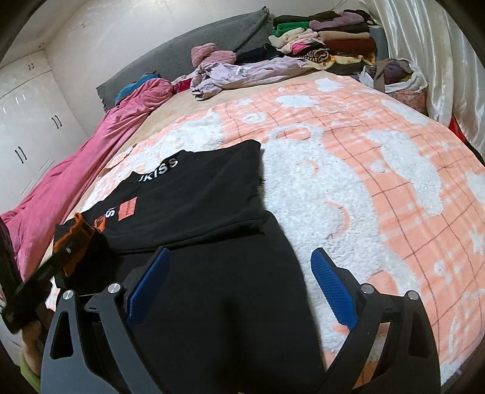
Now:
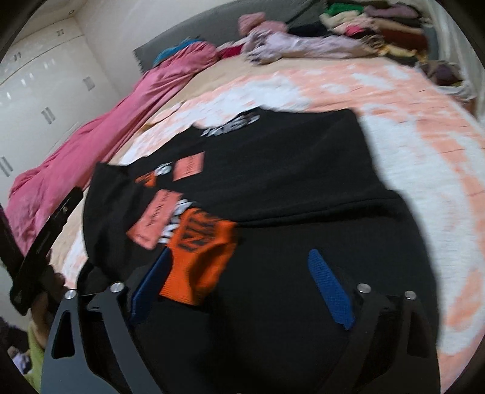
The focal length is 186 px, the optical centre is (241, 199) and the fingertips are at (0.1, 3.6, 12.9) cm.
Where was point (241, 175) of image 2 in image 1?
[159, 212]
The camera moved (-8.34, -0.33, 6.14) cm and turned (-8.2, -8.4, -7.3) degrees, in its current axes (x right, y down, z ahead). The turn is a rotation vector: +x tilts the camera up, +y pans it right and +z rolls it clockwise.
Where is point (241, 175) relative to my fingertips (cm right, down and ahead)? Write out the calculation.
In image 1: (159, 212)
Lens distortion: too large to triangulate
Estimated depth ≈ 21.2 cm
Right of the camera = (x - centre x) × depth / focal length = (241 - 241) × 21.2 / 186 = 0.0 cm
Down from the camera = (y - centre y) × depth / focal length = (175 - 199) × 21.2 / 186 = -2.7 cm
From the fingertips = (right, down, depth) - fingertips = (0.0, -2.7, 21.2) - (0.1, 3.6, 12.9) = (-0.1, -6.3, 8.3) cm
Between the fingers? no
